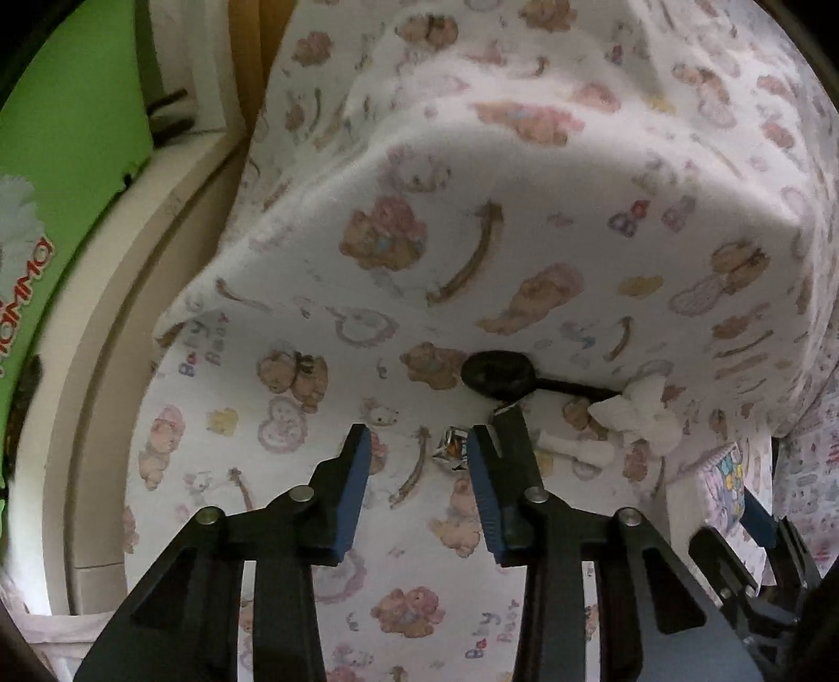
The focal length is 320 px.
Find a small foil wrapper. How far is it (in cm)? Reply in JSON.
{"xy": [452, 450], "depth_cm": 15.1}
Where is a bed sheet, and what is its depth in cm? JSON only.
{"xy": [367, 236], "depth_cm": 9.0}
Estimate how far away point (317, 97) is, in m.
0.17
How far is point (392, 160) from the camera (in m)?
0.08
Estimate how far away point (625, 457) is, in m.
0.17
